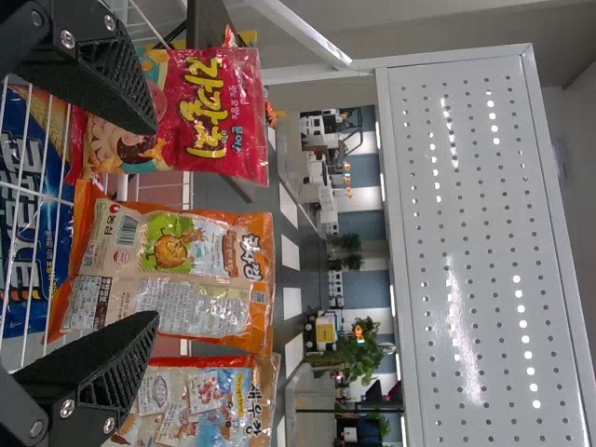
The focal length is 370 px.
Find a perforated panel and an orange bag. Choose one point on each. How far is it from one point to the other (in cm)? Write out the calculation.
Perforated panel: pixel (484, 251), depth ~ 40.3 cm
Orange bag: pixel (168, 265), depth ~ 38.1 cm
Difference across the image ~ 34.1 cm
Depth difference = 40.3 - 38.1 = 2.2 cm
Straight-line distance = sqrt(difference across the image**2 + depth difference**2) = sqrt(34.1**2 + 2.2**2) = 34.2 cm
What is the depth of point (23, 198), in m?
0.39
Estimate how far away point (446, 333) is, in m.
0.39
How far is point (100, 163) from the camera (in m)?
0.39
